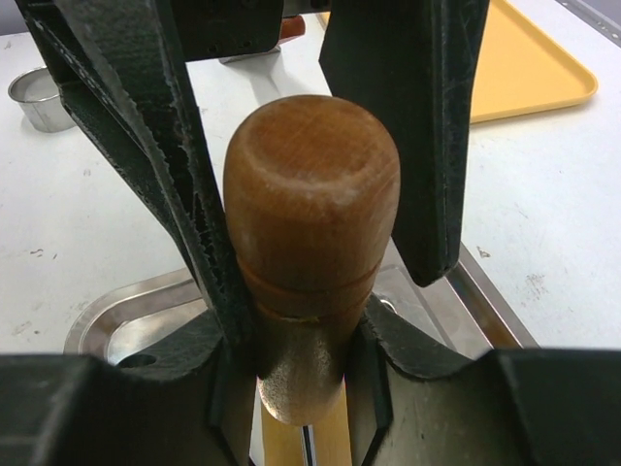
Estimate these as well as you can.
Point (164, 98) is how far from the camera?
[1] 3.7 cm [2] 2.2 cm [3] 6.3 cm [4] 1.3 cm

3

Pick the farther one: point (598, 122) or point (33, 20).
[1] point (33, 20) [2] point (598, 122)

2

Compared with point (329, 145), is point (532, 226) closer to the camera?
[1] Yes [2] No

2

What depth does the camera see point (617, 297) at?
[1] 46.3 cm [2] 27.2 cm

2

How much distance separates the camera from point (611, 364)?
[1] 6.8 cm [2] 3.4 cm

2

